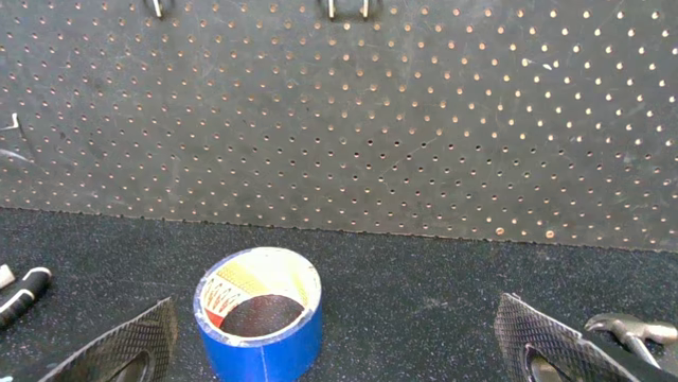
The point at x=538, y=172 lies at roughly 33.2cm from the camera.
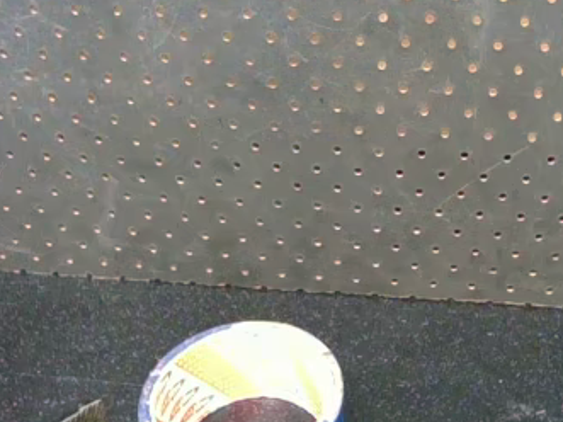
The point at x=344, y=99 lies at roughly 33.0cm from the camera.
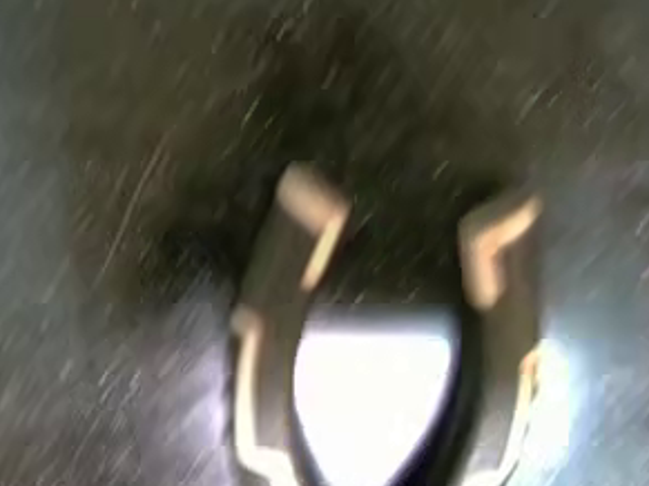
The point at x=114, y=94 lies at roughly 13.1cm from the camera.
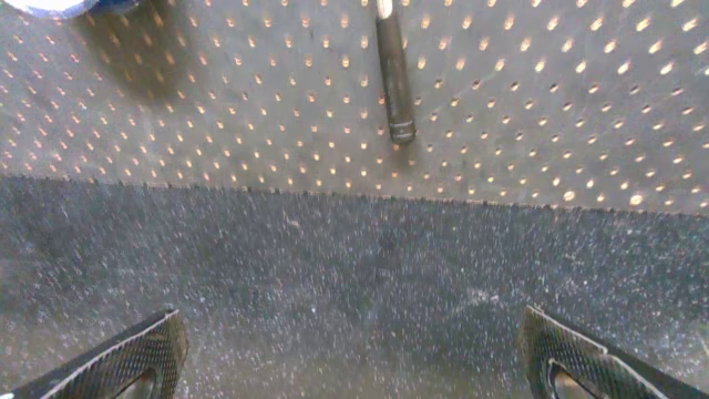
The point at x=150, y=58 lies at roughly 26.9cm from the camera.
